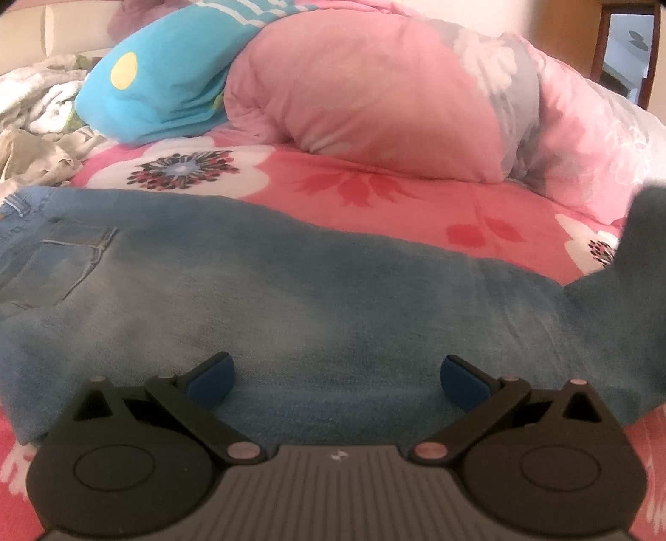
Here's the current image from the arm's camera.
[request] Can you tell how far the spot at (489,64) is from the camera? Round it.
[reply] 33 centimetres
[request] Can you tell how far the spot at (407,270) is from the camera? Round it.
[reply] 21 centimetres
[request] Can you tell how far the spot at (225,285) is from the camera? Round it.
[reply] 17 centimetres
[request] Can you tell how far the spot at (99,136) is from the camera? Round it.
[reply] 39 centimetres
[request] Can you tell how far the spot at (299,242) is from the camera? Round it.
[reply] 21 centimetres
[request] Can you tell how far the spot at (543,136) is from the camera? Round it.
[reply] 38 centimetres
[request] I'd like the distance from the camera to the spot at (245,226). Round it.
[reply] 21 centimetres
